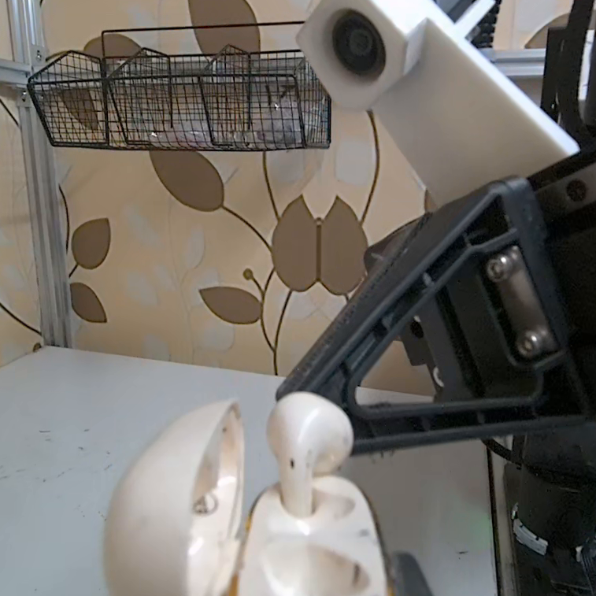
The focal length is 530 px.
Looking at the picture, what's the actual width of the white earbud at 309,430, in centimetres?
I'd say 1.4 centimetres.

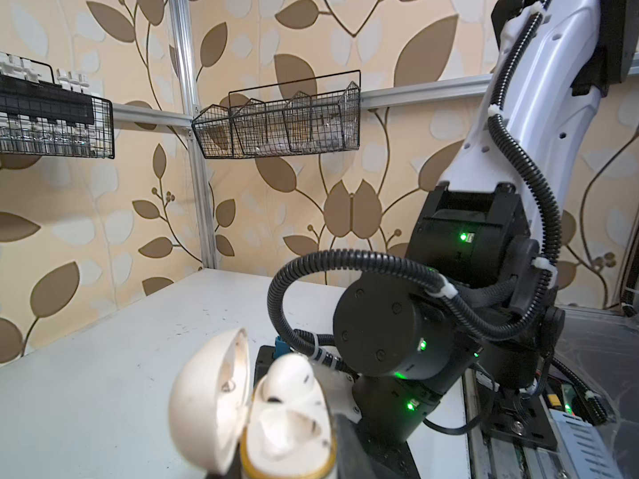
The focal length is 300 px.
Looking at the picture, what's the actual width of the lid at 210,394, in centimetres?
I'd say 2.0 centimetres.

